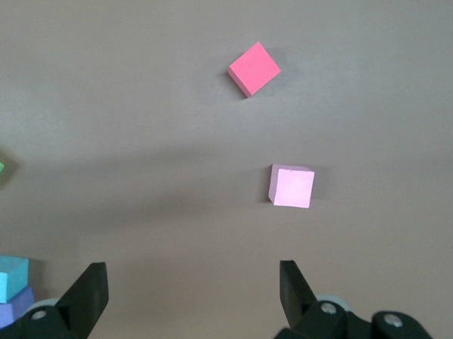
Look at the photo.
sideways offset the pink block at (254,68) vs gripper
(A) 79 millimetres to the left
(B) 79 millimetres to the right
(B) 79 millimetres to the right
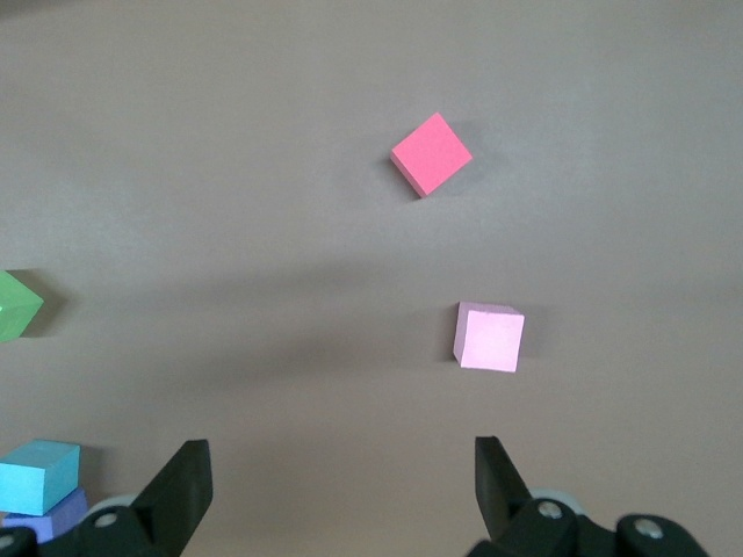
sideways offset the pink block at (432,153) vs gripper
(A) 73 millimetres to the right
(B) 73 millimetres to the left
(A) 73 millimetres to the right
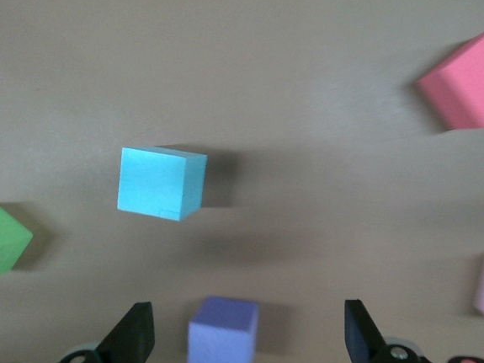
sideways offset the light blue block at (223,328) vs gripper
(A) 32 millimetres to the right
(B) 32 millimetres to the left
(B) 32 millimetres to the left
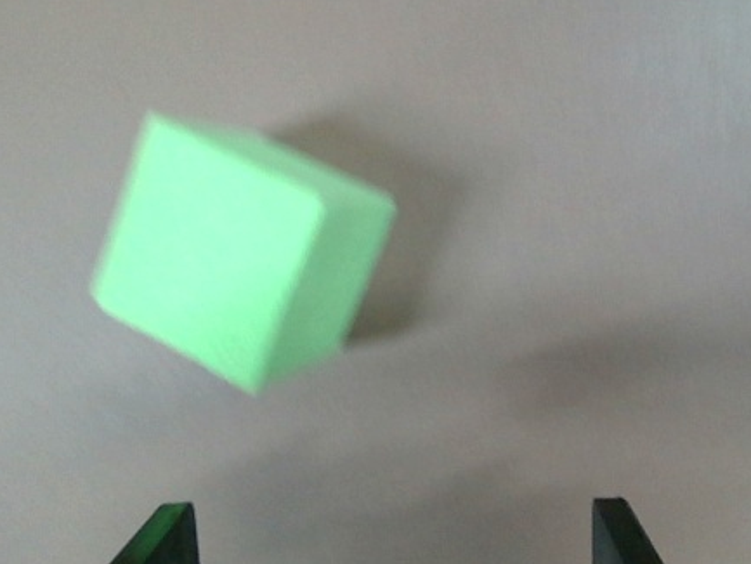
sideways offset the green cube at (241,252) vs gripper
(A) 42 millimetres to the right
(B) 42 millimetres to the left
(B) 42 millimetres to the left
